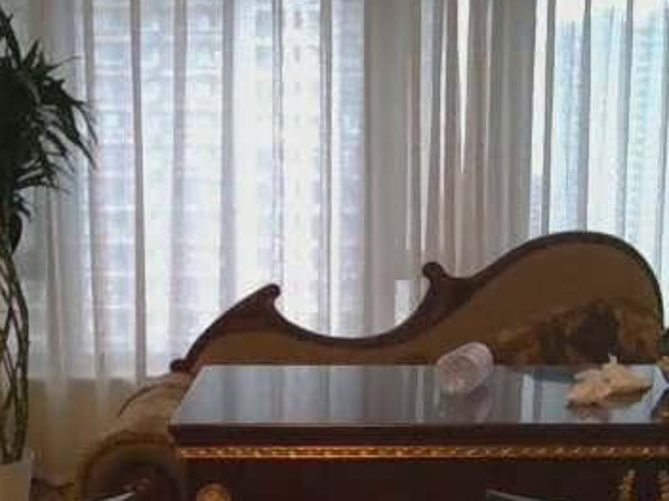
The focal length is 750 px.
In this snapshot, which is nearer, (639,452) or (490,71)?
(639,452)

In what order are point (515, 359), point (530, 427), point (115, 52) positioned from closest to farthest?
1. point (530, 427)
2. point (515, 359)
3. point (115, 52)

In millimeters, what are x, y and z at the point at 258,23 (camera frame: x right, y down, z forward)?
(-313, -906, 3119)

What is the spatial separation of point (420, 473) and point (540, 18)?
109.09 inches

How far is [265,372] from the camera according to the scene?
124.1 cm

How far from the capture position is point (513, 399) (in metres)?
1.041

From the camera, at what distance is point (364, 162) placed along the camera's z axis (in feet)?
10.391

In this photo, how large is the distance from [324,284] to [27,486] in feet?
4.642

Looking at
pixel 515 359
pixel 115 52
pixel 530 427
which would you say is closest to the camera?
pixel 530 427

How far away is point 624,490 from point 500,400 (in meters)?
0.189

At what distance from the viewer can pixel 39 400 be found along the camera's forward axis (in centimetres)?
303.3

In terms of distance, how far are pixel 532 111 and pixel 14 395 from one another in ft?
7.630

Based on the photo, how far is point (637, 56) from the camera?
3307mm

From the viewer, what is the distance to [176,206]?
10.101 ft

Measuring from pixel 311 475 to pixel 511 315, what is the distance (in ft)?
5.698

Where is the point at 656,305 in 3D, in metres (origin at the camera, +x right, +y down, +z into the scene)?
(1.081, 0.192, 2.605)

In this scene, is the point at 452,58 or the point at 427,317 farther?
the point at 452,58

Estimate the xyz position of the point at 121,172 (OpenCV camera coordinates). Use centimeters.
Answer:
(-87.4, -31.7, 305.8)

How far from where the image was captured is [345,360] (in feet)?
8.083

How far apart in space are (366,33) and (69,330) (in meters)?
1.726

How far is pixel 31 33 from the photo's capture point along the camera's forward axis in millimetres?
3016

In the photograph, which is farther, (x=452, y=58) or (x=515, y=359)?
(x=452, y=58)

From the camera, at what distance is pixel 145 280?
305.8 centimetres
